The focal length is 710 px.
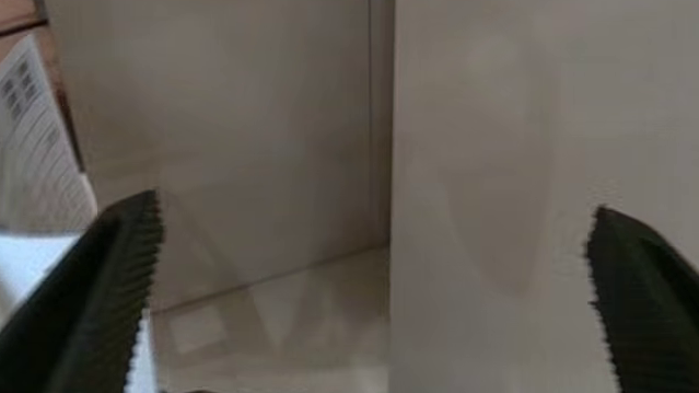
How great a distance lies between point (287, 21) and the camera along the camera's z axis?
0.906 m

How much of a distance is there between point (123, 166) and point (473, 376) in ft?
1.762

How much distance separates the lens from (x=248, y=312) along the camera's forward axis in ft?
3.728

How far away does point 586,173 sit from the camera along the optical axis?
0.434m

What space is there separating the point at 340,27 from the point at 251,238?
360 mm

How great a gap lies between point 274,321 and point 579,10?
825mm

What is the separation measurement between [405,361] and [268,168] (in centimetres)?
35.6

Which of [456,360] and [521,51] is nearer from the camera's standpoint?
[521,51]

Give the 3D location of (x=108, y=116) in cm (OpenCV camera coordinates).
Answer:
(-30.8, -10.0, 88.3)

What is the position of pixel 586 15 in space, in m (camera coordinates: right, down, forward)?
(0.122, -0.093, 0.384)

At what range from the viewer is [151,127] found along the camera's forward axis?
3.011 feet

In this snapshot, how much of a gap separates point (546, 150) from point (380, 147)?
0.629 metres

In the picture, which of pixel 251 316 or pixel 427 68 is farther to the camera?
pixel 251 316

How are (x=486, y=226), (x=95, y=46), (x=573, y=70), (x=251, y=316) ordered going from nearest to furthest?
(x=573, y=70) < (x=486, y=226) < (x=95, y=46) < (x=251, y=316)

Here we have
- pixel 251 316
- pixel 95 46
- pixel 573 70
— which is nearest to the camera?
pixel 573 70

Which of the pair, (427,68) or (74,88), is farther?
(74,88)

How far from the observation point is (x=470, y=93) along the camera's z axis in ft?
1.673

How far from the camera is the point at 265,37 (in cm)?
90.5

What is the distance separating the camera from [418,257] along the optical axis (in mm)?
704

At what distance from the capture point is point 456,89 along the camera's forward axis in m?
0.521

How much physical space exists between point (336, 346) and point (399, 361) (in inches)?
8.57

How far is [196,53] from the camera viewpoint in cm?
87.8

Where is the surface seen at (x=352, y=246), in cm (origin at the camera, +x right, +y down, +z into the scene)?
(-0.1, 8.7, 120.3)
